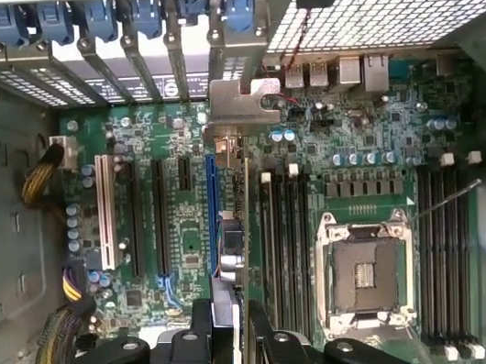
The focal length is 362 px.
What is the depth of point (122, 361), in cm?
9.3
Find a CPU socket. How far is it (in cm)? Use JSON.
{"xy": [363, 272], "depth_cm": 28.0}
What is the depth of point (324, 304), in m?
0.280
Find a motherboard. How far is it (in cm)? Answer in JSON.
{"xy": [183, 126], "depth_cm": 27.7}
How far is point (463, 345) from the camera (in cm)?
27.0
